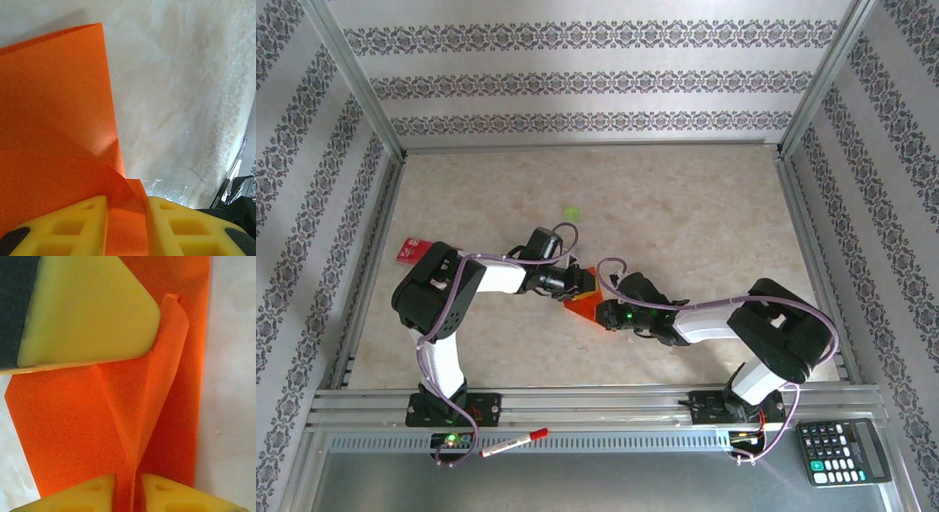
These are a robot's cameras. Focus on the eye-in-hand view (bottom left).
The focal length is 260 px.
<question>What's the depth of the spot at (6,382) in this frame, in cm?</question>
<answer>16.3 centimeters</answer>
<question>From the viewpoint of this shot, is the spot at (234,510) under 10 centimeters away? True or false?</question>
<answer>true</answer>
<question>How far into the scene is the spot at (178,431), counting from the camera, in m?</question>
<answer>0.089 meters</answer>
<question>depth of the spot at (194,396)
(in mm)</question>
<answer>88 millimeters</answer>
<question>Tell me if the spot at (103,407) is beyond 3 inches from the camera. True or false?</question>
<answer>true</answer>
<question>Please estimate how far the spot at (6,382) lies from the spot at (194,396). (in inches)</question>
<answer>4.9 inches</answer>
